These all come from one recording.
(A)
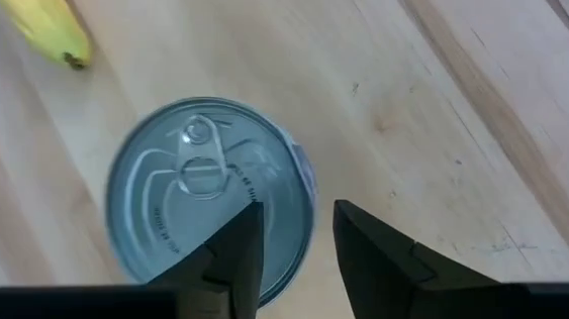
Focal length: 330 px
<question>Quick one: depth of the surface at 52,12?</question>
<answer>15.1 cm</answer>
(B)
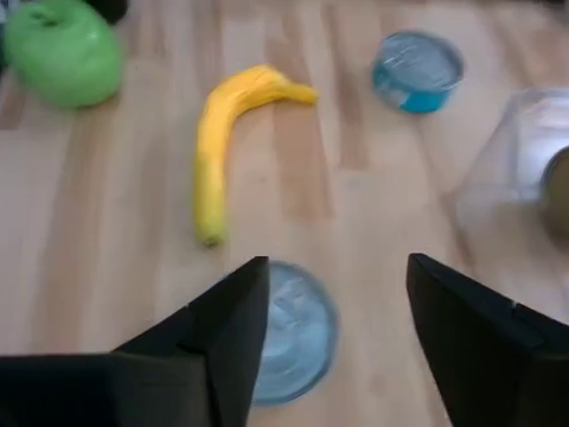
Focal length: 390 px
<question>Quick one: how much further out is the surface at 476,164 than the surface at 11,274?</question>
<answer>8.7 cm</answer>
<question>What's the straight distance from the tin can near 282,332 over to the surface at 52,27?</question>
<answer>26.7 cm</answer>
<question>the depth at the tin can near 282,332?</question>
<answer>23.7 cm</answer>
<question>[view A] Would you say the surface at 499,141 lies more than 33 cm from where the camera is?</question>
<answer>No</answer>
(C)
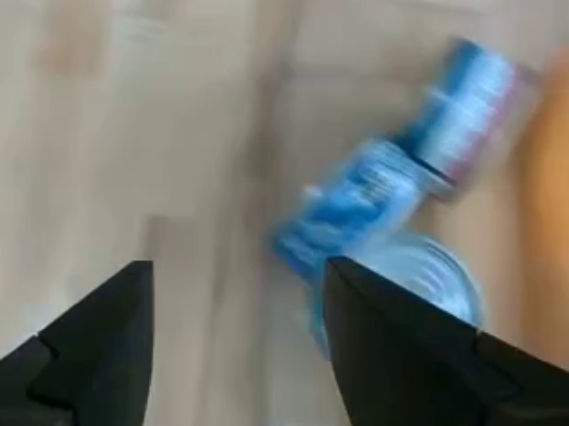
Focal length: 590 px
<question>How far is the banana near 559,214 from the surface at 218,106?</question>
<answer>20.7 cm</answer>
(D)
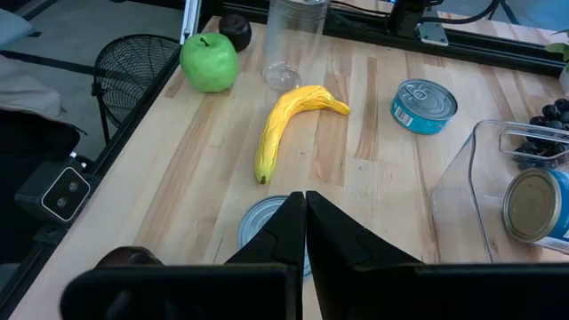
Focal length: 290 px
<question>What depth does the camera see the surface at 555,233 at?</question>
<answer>26.8 cm</answer>
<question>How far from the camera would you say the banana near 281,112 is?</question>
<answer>36.6 cm</answer>
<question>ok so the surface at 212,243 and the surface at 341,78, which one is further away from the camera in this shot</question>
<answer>The surface at 341,78</answer>
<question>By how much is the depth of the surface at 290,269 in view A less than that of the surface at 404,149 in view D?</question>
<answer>28.2 cm</answer>
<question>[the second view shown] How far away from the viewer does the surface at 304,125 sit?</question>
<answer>35.5 cm</answer>
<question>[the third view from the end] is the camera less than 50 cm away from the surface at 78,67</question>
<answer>Yes</answer>
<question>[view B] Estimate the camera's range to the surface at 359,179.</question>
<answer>33.1 cm</answer>
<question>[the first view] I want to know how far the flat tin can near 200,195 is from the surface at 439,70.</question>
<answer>10.9 cm</answer>
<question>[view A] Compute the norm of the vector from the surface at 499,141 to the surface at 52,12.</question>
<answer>20.6 cm</answer>
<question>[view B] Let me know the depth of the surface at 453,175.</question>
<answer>34.5 cm</answer>
